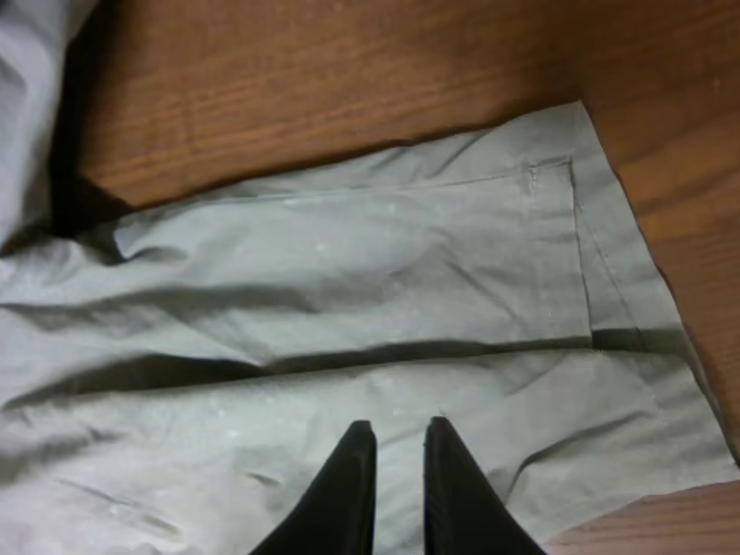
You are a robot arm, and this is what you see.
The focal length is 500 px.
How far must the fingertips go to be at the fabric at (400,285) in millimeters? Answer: Something like 151 mm.
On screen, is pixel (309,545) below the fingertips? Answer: Yes.
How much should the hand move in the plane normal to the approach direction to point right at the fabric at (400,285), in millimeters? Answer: Move 1 mm to the left and 34 mm down.
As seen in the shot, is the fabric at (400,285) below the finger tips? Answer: No.
